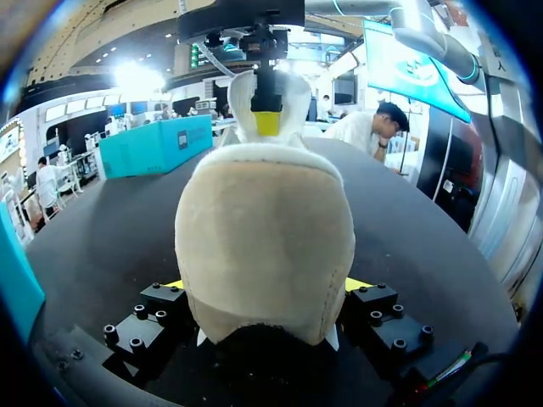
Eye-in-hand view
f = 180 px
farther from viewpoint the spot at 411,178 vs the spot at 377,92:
the spot at 377,92
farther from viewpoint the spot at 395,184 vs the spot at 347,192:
the spot at 395,184
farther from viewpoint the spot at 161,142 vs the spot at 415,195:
the spot at 161,142
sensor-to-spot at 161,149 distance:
0.375 m
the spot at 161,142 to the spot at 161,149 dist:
0.020 m
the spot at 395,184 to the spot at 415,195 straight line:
0.061 m
